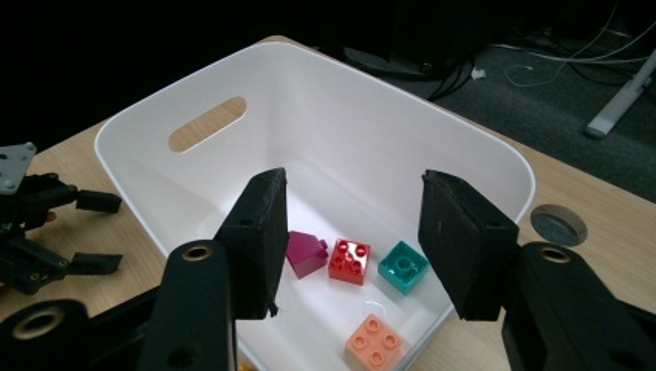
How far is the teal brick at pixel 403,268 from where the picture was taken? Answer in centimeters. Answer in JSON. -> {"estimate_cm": 29.3}
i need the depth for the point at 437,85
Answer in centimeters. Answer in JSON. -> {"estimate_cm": 158.6}
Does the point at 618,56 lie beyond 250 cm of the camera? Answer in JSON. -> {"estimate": false}
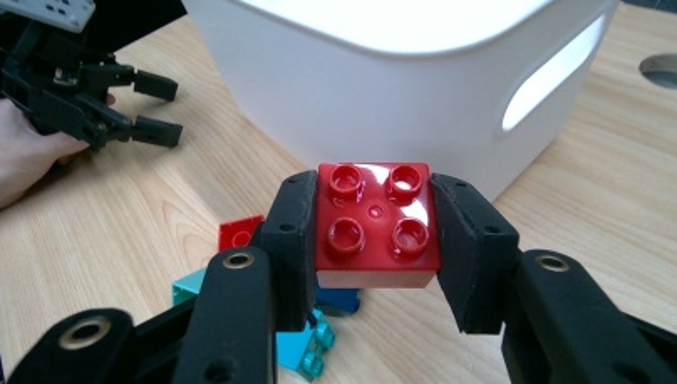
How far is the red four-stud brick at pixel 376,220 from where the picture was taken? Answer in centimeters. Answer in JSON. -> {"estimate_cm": 10.4}
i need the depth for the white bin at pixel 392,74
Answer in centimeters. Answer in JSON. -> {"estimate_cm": 12.7}
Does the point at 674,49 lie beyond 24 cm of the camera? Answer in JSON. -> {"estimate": true}
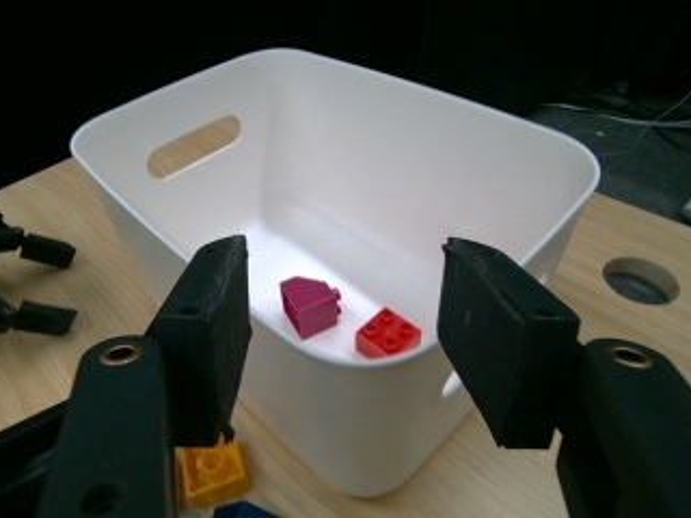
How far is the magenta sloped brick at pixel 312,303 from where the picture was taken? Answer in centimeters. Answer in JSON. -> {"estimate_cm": 31.6}
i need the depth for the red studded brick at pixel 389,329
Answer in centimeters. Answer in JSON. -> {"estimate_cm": 31.4}
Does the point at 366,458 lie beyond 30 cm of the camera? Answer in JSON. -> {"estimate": false}
